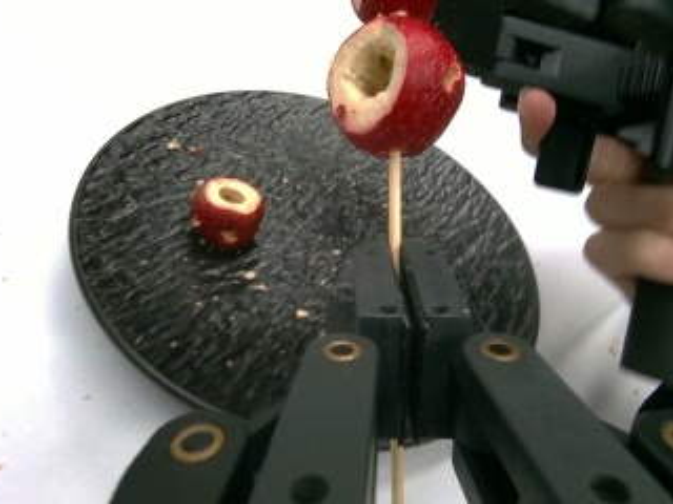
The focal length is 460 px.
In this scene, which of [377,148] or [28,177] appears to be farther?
[28,177]

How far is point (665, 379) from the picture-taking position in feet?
0.437

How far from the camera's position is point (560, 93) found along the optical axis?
0.485 feet

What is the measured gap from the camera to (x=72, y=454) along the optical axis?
5.49 inches

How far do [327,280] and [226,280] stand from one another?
1.72 inches

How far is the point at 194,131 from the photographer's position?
232mm

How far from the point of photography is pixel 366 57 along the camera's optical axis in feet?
0.303

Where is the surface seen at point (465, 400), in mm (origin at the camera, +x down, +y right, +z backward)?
(23, 20, -71)

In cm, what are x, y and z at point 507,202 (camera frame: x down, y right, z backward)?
(-3.3, 11.5, -30.4)

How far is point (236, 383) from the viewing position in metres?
0.148

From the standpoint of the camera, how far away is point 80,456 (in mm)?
140

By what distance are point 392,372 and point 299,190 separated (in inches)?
6.66

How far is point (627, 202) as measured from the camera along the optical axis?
14.0 cm

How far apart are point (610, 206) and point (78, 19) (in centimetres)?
33.6

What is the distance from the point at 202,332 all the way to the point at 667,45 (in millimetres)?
160

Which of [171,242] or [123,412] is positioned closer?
[123,412]

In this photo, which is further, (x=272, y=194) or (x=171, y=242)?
(x=272, y=194)
